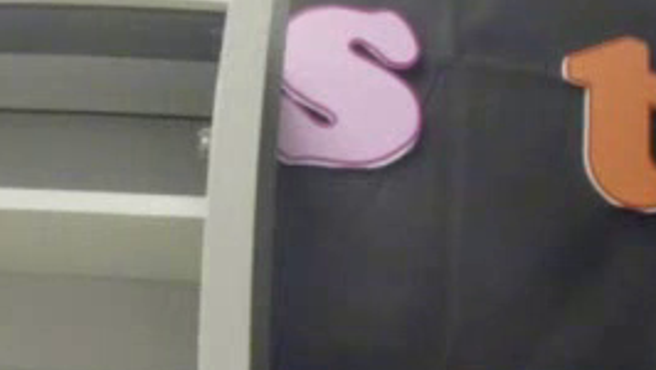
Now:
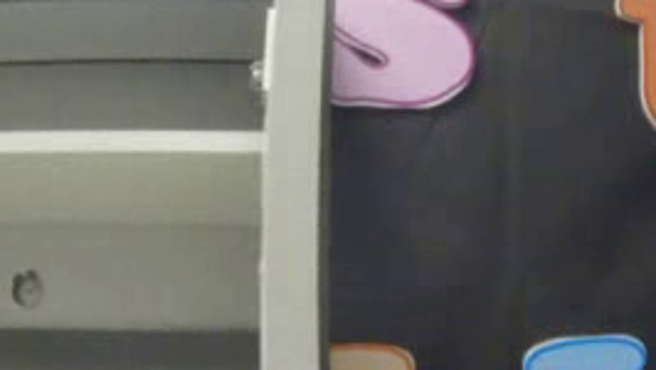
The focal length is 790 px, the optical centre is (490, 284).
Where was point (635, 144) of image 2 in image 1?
[577, 206]
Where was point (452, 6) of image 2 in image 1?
[401, 66]
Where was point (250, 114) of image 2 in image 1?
[195, 173]
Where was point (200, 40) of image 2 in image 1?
[150, 96]
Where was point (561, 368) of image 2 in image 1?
out of view
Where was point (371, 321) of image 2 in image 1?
out of view
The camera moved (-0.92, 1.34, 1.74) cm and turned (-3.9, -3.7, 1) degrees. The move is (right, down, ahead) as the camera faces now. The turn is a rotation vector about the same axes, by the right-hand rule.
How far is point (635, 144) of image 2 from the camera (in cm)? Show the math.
Same point in image 1: (577, 206)
Lens distortion: too large to triangulate
Estimated depth ~ 95.7 cm
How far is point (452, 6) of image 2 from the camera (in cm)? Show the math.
Same point in image 1: (401, 66)
Lens distortion: too large to triangulate
Estimated depth ~ 88.5 cm
